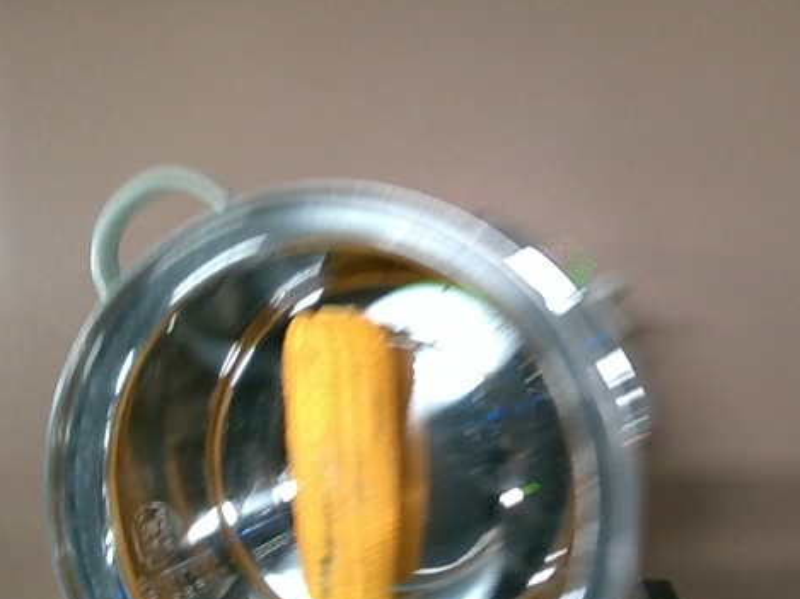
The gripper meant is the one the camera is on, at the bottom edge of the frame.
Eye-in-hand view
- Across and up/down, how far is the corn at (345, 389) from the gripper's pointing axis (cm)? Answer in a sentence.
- The in-plane displacement from the gripper axis to the corn at (345, 389) amounts to 5.1cm to the left and 3.0cm up.
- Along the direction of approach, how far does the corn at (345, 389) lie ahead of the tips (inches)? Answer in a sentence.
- Along the gripper's pointing direction, the corn at (345, 389) lies ahead of the fingertips by 4.9in.
